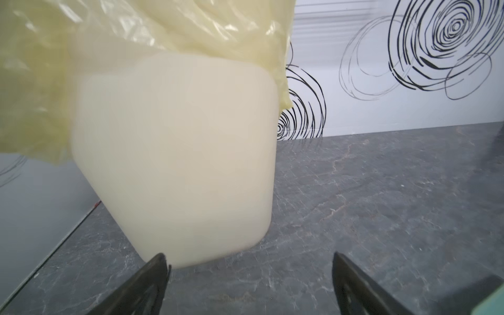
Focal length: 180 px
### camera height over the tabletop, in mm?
The lens's height over the tabletop is 214 mm.

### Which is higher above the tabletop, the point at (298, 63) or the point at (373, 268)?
The one that's higher is the point at (298, 63).

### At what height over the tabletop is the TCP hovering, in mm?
To bring its tips level with the tabletop, the hand must descend 123 mm.

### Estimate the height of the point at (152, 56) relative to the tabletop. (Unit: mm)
Measured up from the tabletop, the point at (152, 56) is at 215 mm.

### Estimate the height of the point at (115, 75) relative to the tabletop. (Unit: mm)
The point at (115, 75) is 207 mm above the tabletop.

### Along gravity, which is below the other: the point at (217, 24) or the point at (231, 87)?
Of the point at (217, 24) and the point at (231, 87), the point at (231, 87) is lower.

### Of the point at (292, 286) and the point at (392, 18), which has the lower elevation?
Of the point at (292, 286) and the point at (392, 18), the point at (292, 286) is lower.

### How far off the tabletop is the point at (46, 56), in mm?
Relative to the tabletop, the height of the point at (46, 56) is 218 mm.

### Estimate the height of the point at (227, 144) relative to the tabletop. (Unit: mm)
Measured up from the tabletop, the point at (227, 144) is at 157 mm.

